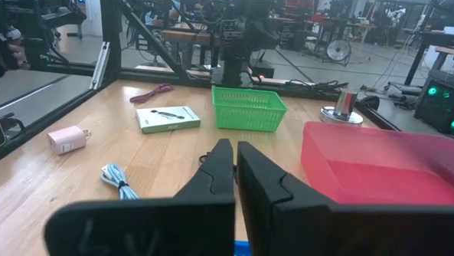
For the fingertips to be even with the pink bin at column 371, row 166, the arm must advance 0.28 m.
Relative to the gripper, the pink bin at column 371, row 166 is on the right.
To line the gripper up with the pink bin at column 371, row 166 in its own frame, it must move 0.18 m down.
